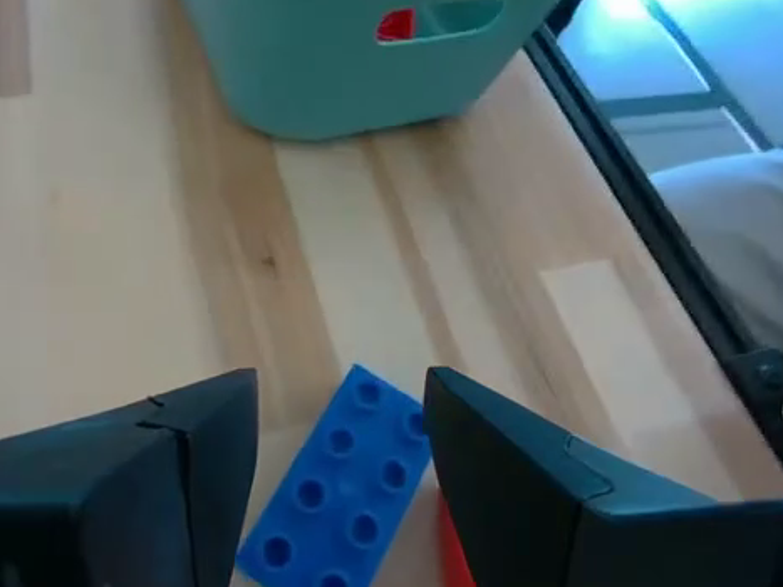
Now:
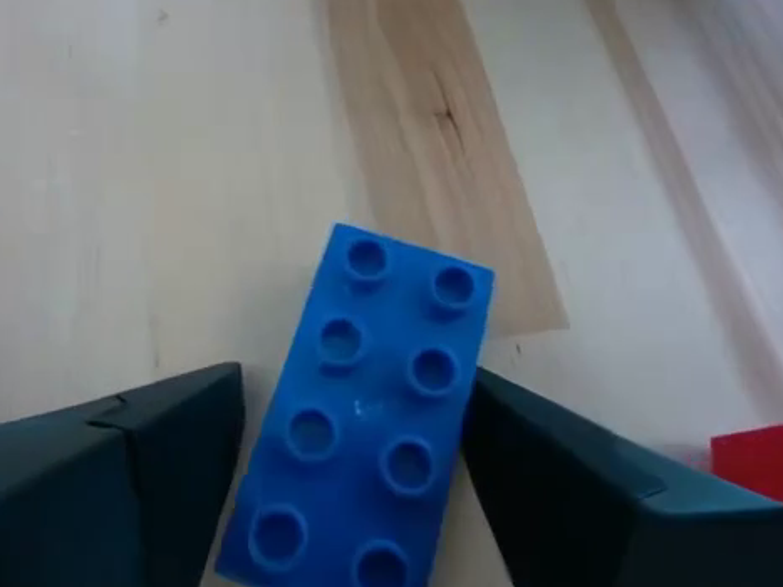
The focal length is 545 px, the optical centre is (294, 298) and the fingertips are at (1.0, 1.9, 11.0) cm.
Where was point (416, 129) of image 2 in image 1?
[247, 274]
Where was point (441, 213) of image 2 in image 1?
[265, 337]
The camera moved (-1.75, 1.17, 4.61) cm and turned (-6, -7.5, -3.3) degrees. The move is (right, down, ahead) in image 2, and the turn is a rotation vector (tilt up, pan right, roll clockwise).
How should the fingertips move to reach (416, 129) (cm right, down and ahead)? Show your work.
Same point in image 1: (247, 274)
Lens distortion: small
With the camera's turn undone = (247, 274) rotated by (6, 7.5, 3.3) degrees = (322, 216)
Parallax in x = 322 - 416 = -94 px
Pixels from centre = 322 - 294 = 28 px
Depth = (focal length * move right - pixels from centre * move ahead) / parallax = (545 * (-1.75) - 28 * 4.61) / (-94) = (-953.75 - 129.08) / (-94) = -1082.83 / (-94) = 11.5 cm
Right of the camera = (x - centre x) * depth / focal length = (416 - 294) * 11.5 / 545 = 2.6 cm
Down from the camera = (y - centre y) * depth / focal length = (129 - 298) * 11.5 / 545 = -3.6 cm
From the fingertips = (right, down, depth) - fingertips = (2.6, -3.6, 11.5) - (1.0, 1.9, 11.0) = (1.6, -5.5, 0.5) cm
Between the fingers? no
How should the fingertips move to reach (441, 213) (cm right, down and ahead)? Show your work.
Same point in image 1: (265, 337)
Lens distortion: small
With the camera's turn undone = (265, 337) rotated by (6, 7.5, 3.3) degrees = (336, 280)
Parallax in x = 336 - 441 = -105 px
Pixels from centre = 336 - 294 = 42 px
Depth = (focal length * move right - pixels from centre * move ahead) / parallax = (545 * (-1.75) - 42 * 4.61) / (-105) = (-953.75 - 193.62) / (-105) = -1147.37 / (-105) = 10.9 cm
Right of the camera = (x - centre x) * depth / focal length = (441 - 294) * 10.9 / 545 = 2.9 cm
Down from the camera = (y - centre y) * depth / focal length = (213 - 298) * 10.9 / 545 = -1.7 cm
From the fingertips = (right, down, depth) - fingertips = (2.9, -1.7, 10.9) - (1.0, 1.9, 11.0) = (1.9, -3.6, -0.1) cm
Between the fingers? no
